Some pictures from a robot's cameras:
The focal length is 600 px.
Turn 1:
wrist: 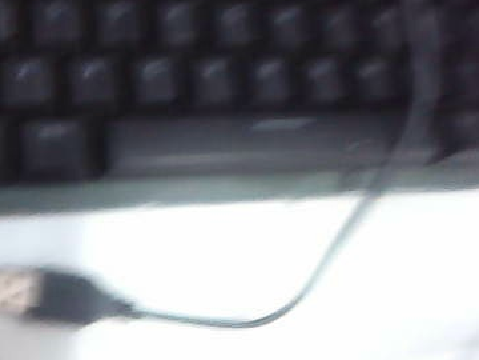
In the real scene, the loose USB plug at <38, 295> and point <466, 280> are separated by 0.165 metres, point to point.
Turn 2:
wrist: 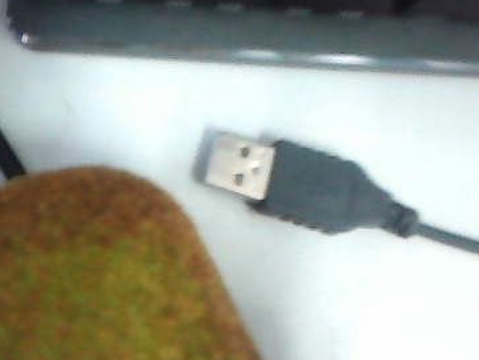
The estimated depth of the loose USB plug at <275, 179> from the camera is 0.125 metres.
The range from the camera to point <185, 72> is 0.128 metres.
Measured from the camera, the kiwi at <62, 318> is 0.077 metres away.
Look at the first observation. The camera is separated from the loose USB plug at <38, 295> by 0.181 metres.
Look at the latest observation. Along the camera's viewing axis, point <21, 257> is 0.078 metres out.
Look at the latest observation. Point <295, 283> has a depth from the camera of 0.131 metres.
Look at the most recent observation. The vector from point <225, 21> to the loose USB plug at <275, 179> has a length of 0.033 metres.
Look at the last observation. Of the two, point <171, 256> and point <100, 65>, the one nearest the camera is point <171, 256>.
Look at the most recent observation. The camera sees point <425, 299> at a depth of 0.136 metres.
